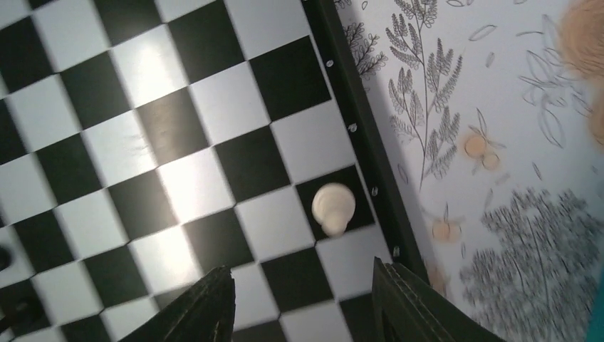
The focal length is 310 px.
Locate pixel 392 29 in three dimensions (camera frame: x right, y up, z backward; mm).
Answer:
(45, 72, -152)

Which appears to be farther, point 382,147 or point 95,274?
point 95,274

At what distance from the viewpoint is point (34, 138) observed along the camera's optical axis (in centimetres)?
16.2

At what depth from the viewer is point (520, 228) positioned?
6.21 inches

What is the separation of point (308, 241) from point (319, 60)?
87 mm

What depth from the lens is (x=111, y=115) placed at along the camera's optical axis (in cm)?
15.5

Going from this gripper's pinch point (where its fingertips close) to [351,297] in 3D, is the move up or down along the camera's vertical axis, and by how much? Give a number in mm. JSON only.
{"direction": "down", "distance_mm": 29}

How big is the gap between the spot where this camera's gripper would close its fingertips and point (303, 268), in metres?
0.061

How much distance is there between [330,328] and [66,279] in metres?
0.149

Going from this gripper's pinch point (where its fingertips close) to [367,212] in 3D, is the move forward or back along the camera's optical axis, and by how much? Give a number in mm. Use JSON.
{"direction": "forward", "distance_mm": 53}

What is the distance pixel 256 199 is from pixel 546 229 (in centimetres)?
15.0

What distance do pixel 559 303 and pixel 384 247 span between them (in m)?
0.102

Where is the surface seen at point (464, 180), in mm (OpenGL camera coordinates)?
(83, -4, -158)

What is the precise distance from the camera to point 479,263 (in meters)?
0.162

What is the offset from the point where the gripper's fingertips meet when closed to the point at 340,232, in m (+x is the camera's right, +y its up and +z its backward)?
(0.016, 0.005, -0.055)

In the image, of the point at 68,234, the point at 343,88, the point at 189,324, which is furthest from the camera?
the point at 68,234

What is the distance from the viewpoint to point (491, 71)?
15.0 cm

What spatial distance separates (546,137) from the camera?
151mm

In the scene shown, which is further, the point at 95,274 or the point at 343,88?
the point at 95,274

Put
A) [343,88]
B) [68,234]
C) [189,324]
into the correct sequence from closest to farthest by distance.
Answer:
[189,324] → [343,88] → [68,234]

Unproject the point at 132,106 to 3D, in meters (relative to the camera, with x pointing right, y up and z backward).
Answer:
(-0.086, 0.034, -0.154)

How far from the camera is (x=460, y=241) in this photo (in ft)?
0.531

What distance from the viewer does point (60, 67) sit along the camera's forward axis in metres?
0.155

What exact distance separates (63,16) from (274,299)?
0.179m

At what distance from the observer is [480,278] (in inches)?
6.42

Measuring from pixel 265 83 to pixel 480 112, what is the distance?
10.8cm
